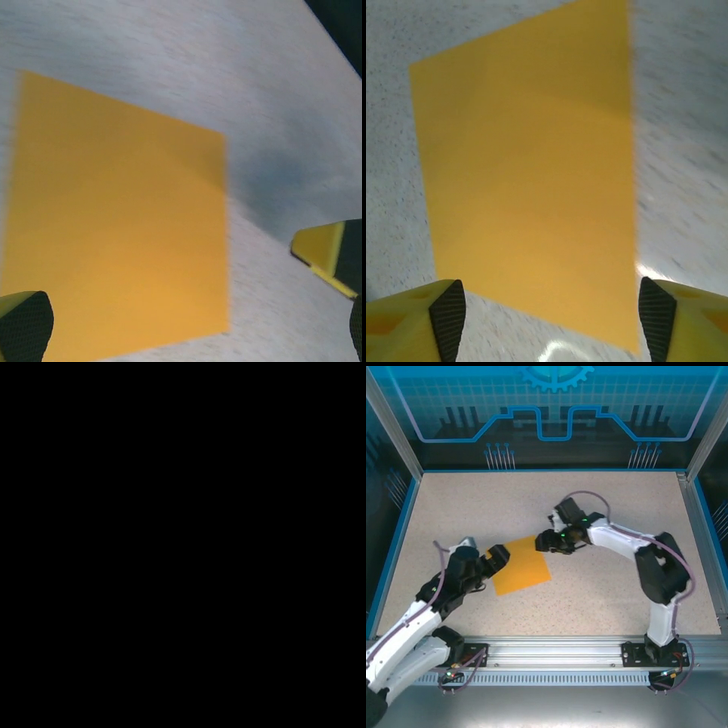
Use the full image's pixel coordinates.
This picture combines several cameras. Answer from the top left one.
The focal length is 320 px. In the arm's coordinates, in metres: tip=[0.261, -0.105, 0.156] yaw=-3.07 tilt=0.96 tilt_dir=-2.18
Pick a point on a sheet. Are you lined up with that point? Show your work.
Sheet: pixel (115, 234)
Where the gripper would land, going straight down: (48, 281)
Gap right in the picture ≈ 0.045 m
Gap up in the picture ≈ 0.034 m
Picture right, in the arm's axes = (cos(yaw), sin(yaw)) = (cos(-3.07), sin(-3.07)) = (-0.997, -0.072)
Picture up, in the arm's axes = (-sin(yaw), cos(yaw)) = (0.072, -0.997)
Move = gap right × picture right + gap up × picture up = 0.045 × (-0.997, -0.072) + 0.034 × (0.072, -0.997) = (-0.042, -0.037) m
New position = tip + move = (0.261, -0.105) + (-0.042, -0.037) = (0.219, -0.142) m
Distance to move = √((-0.042)² + (-0.037)²) = 0.056 m
Lined up (within 0.02 m)? 0.056 ≥ 0.02, so no
